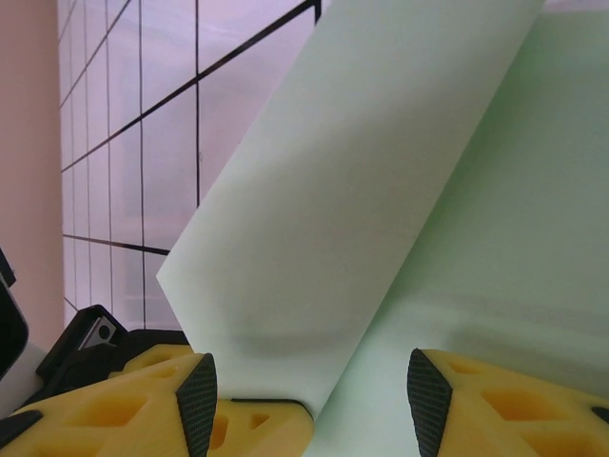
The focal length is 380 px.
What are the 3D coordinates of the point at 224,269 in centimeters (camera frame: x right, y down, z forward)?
(-2.4, 1.1, 11.3)

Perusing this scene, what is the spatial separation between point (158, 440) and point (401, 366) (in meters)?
0.071

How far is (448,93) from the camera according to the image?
0.088 meters

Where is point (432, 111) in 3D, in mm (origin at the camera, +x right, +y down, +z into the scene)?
(31, -29, 90)

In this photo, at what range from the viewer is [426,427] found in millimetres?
81

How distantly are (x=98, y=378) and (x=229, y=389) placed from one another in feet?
0.161

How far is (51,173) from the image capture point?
2.007 feet

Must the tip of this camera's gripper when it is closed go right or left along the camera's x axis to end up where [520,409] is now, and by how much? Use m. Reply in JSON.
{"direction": "right", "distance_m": 0.039}

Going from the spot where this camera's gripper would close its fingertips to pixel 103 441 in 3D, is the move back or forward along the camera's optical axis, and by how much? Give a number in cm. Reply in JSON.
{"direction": "back", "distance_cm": 3.6}

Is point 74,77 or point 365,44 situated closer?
point 365,44

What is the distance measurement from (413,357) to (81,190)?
0.501m

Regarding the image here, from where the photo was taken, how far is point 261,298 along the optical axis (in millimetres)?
112

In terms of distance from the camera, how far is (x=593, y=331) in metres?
0.074

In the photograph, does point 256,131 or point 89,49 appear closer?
point 256,131

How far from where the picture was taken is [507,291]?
8.7cm

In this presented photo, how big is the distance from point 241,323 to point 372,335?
41 mm

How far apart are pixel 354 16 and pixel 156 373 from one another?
0.307 feet

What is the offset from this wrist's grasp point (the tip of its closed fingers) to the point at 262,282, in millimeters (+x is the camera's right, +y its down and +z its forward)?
(-14, -20, 18)

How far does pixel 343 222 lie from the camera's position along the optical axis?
102 millimetres

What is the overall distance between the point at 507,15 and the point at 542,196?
0.040m

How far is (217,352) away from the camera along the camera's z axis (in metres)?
0.120

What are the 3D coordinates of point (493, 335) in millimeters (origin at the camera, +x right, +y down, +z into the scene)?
(45, 25, 89)

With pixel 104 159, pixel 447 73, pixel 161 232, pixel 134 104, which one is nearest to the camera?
pixel 447 73

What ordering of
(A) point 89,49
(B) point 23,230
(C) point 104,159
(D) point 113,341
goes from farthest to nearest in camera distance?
(B) point 23,230 > (A) point 89,49 > (C) point 104,159 > (D) point 113,341

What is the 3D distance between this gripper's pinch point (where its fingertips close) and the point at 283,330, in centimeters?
2.3

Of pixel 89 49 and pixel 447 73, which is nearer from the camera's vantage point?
pixel 447 73

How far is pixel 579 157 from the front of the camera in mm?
75
